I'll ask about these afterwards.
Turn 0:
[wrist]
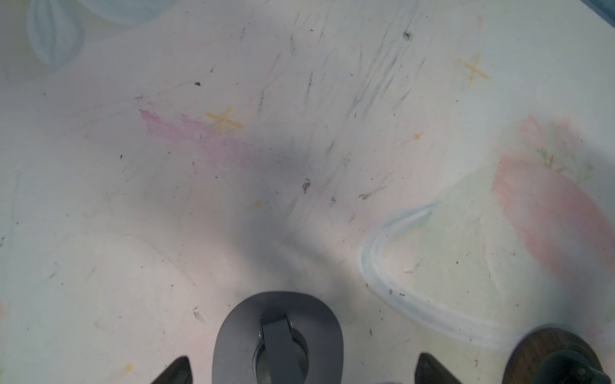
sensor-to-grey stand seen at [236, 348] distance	16 centimeters
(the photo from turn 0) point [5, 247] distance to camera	14 centimeters
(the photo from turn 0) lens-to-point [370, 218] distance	19 centimeters
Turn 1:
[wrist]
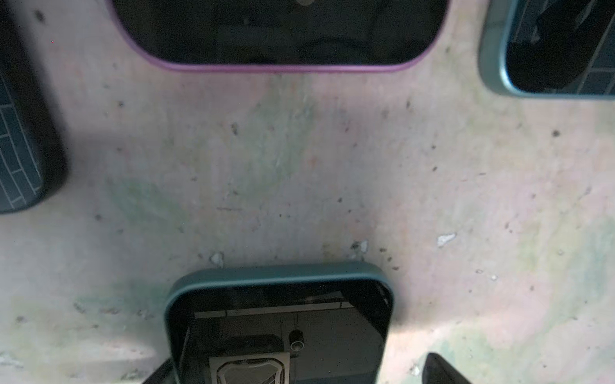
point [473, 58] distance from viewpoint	8 centimeters
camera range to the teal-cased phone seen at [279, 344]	8 centimeters
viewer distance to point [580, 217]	10 centimeters
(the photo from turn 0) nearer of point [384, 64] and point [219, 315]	Point [219, 315]
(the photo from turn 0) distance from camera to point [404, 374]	18 centimeters
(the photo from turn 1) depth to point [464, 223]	9 centimeters
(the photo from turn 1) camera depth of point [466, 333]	11 centimeters
